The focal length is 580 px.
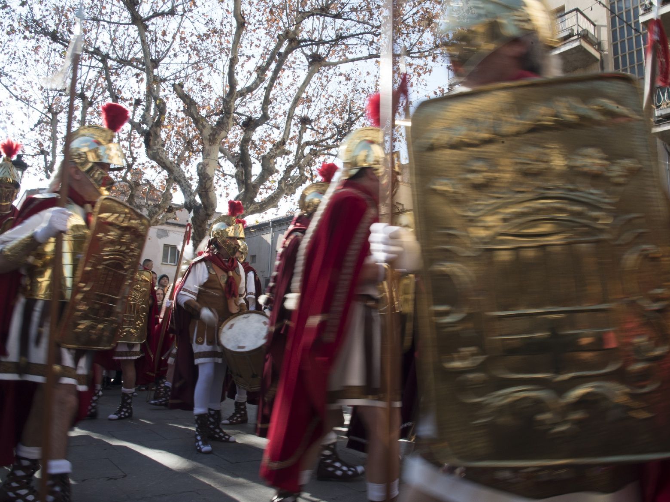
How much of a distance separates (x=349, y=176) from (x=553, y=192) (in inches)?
67.3

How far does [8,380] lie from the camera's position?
318 centimetres

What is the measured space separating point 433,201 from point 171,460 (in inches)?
152

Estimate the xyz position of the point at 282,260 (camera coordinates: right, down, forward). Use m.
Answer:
(-0.36, 0.07, 4.03)

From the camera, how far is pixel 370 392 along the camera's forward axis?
2698mm

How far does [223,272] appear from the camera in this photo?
5807 mm

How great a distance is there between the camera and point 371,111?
346cm

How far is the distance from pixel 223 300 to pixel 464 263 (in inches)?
177

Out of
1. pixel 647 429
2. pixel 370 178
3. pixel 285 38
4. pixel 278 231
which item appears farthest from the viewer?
pixel 278 231

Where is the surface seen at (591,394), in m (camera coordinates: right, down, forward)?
(0.61, 0.34, 1.37)

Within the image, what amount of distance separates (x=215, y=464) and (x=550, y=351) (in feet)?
12.2

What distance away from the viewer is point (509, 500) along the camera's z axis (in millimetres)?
1498

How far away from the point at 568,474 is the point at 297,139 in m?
13.5

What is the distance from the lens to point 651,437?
1355 mm

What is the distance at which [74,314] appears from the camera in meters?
3.08

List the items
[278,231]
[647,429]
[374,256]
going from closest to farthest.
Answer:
[647,429] < [374,256] < [278,231]

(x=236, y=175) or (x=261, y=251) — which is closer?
(x=236, y=175)

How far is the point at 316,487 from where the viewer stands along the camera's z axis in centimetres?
393

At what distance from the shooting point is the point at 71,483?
364 cm

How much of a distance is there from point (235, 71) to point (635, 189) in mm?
11480

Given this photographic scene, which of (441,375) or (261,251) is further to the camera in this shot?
(261,251)

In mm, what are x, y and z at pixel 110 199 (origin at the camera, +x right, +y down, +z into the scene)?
(-1248, -289, 3253)

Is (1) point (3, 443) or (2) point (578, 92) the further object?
(1) point (3, 443)
